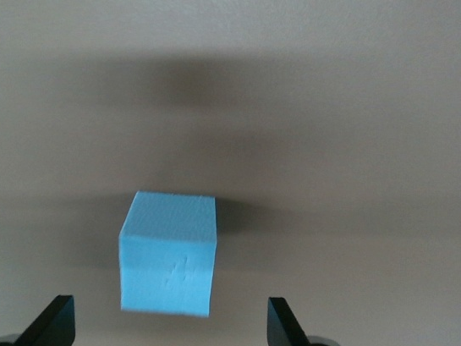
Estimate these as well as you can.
how long the blue block is?
A) 8 cm
B) 17 cm
Answer:
A
Test: the blue block width greater than 10 cm?
A) No
B) Yes
Answer:
A
